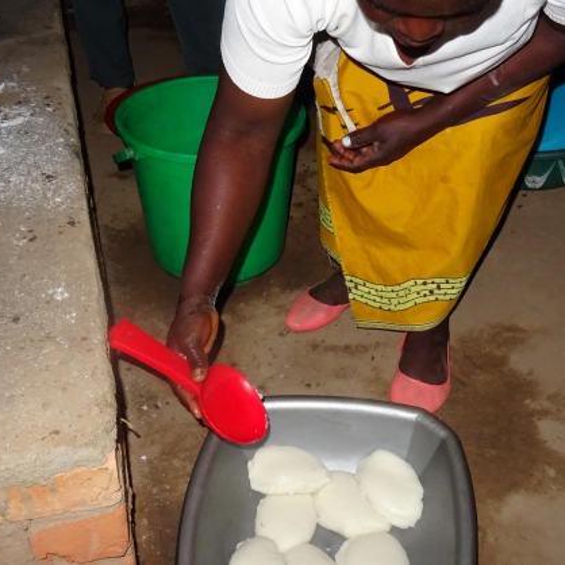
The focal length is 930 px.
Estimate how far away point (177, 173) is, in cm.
151.7
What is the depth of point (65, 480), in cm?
101.6
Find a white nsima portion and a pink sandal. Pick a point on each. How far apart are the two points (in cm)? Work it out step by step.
White nsima portion: at (285, 472), depth ≈ 129.1 cm
Pink sandal: at (421, 389), depth ≈ 149.6 cm
Difference across the image ≈ 23.5 cm
Depth difference = 149.6 - 129.1 = 20.5 cm
Distance = √(difference across the image² + depth difference²) = √(23.5² + 20.5²) = 31.2 cm
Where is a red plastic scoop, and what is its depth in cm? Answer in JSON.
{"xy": [212, 394], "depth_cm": 115.0}
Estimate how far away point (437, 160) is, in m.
1.264
